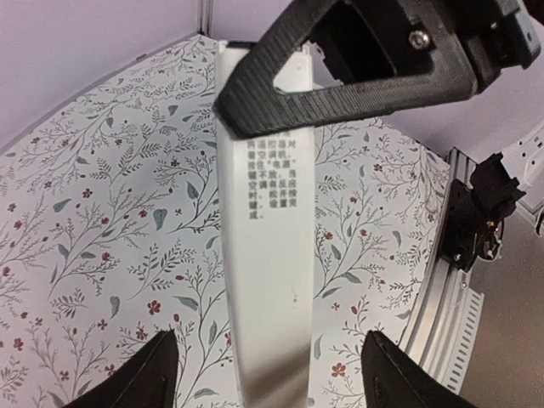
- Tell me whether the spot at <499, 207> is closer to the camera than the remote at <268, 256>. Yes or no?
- no
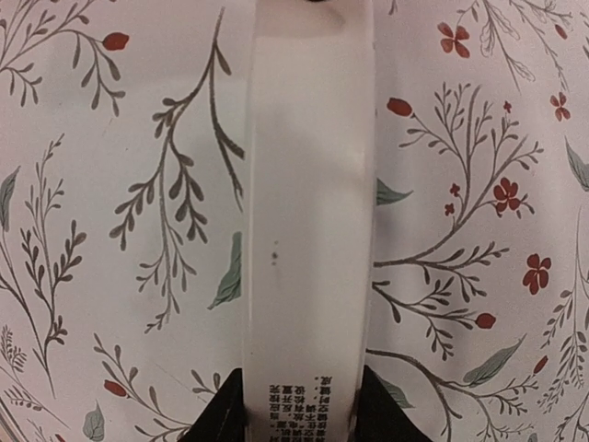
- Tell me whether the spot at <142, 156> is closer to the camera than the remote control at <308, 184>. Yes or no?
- no
